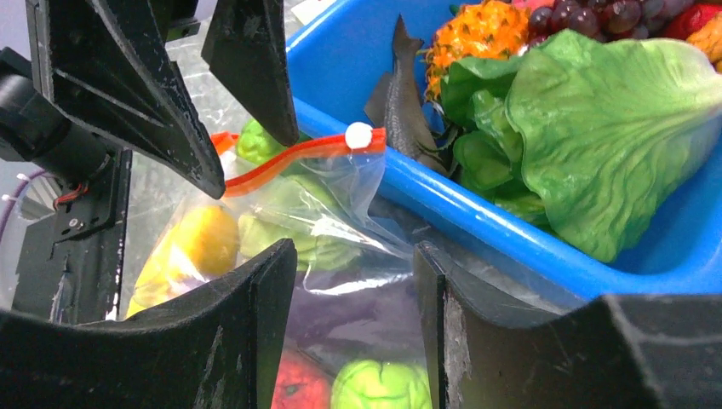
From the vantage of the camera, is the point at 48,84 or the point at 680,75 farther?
the point at 680,75

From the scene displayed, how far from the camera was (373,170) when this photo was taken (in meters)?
0.215

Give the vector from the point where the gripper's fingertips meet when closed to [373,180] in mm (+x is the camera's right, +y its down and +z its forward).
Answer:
(9, -32, 68)

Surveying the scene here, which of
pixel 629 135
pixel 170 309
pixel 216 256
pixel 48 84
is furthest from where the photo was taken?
pixel 216 256

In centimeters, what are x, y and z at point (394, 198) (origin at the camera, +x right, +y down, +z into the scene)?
(2.3, -0.4, 31.7)

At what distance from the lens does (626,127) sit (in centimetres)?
17.9

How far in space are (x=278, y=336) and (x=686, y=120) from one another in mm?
216

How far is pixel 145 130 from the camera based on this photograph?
0.169 meters

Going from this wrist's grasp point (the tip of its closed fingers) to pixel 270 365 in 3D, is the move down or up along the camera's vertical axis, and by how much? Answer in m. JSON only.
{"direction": "down", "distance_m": 0.033}

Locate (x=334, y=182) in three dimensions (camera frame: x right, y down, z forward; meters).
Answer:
(-0.021, -0.012, 0.229)

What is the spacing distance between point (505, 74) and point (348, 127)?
9.1 cm

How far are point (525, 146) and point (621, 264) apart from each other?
3.46 inches

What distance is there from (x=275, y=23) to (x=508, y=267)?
215 mm

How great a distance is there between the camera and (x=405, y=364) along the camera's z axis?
22.0 centimetres

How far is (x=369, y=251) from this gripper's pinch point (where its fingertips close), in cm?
8.0

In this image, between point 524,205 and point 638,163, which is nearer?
point 638,163

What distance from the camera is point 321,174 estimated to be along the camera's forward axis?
0.230 metres

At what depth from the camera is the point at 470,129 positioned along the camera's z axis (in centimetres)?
28.4

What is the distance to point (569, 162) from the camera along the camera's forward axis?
17.7 cm

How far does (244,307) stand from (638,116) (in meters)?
0.199

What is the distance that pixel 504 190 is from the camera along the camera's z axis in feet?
0.755

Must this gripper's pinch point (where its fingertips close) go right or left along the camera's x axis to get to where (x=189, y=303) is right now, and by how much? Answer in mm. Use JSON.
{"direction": "left", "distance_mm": 36}

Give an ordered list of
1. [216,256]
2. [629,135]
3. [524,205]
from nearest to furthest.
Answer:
1. [629,135]
2. [524,205]
3. [216,256]

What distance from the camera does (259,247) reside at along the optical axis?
0.842 ft

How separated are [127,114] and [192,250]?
0.113 metres

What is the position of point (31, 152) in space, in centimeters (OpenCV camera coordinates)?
(-34.6, -5.2, 37.6)
